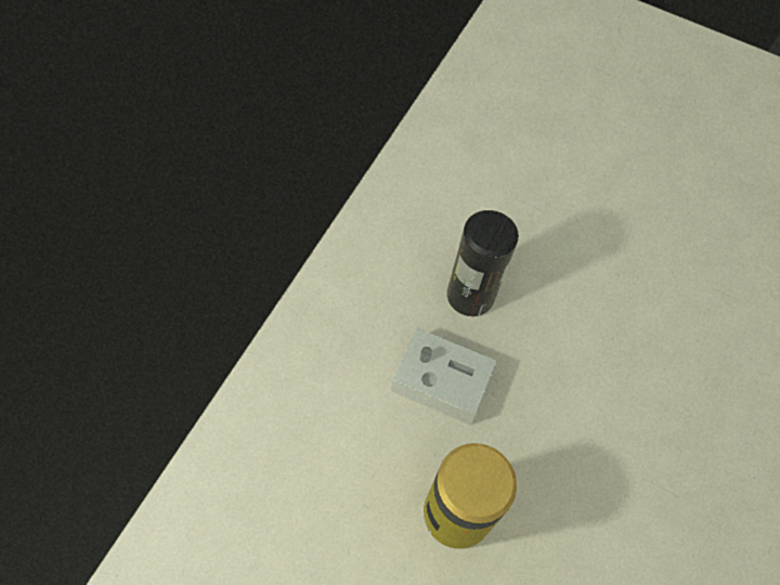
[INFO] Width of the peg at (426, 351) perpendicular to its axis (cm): 1 cm
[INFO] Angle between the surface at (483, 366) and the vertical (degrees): 90°
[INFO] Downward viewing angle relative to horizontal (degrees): 62°
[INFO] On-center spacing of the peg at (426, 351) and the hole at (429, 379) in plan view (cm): 2 cm
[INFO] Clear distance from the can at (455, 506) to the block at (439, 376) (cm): 6 cm
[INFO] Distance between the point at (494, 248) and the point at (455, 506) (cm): 24 cm
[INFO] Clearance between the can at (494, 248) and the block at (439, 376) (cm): 5 cm
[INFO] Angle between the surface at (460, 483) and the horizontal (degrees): 0°
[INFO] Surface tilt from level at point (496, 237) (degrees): 0°
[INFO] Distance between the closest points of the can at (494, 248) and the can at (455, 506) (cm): 18 cm
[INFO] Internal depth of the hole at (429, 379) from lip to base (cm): 1 cm
